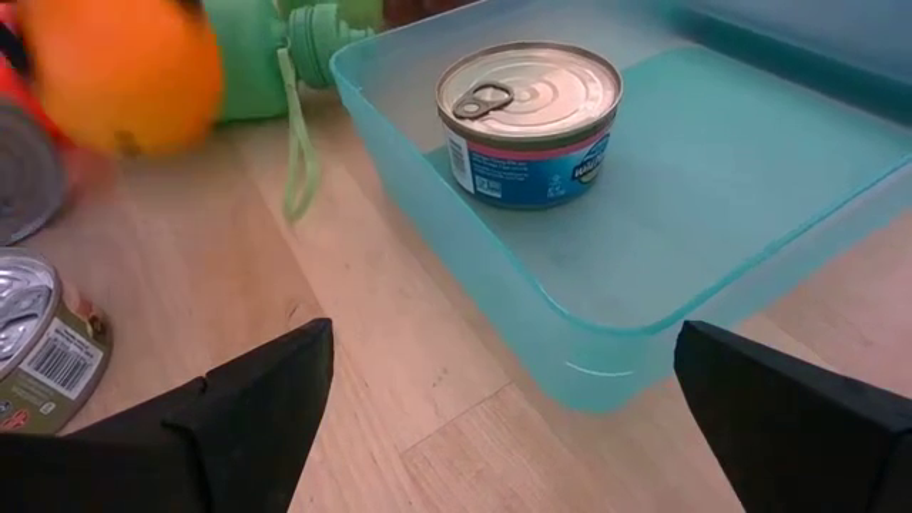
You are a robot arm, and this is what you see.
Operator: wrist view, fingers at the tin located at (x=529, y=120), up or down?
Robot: up
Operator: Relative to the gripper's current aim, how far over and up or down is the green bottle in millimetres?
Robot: 115 left, then 68 up
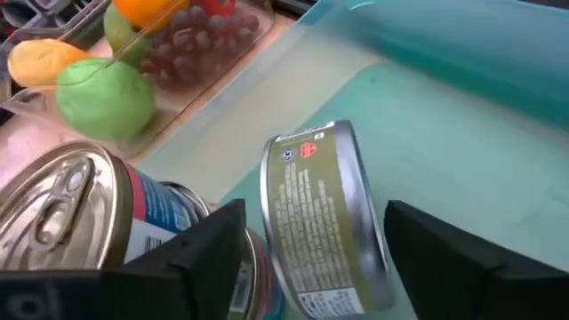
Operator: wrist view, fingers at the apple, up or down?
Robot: up
